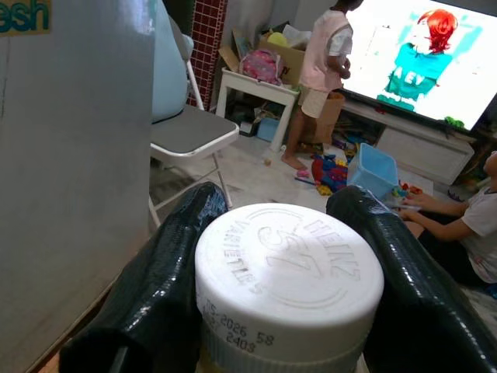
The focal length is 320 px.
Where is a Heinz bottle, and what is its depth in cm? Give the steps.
Pixel: (289, 276)
Edges: (195, 287), (383, 287)
Size in pixels = 383 − 195 = 188 px
True size ≈ 3.5 cm
Depth = focal length × true size / size in pixels = 320 × 3.5 / 188 = 6.0 cm
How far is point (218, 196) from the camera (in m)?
0.096
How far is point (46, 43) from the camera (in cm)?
38.3
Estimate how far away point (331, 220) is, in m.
0.072
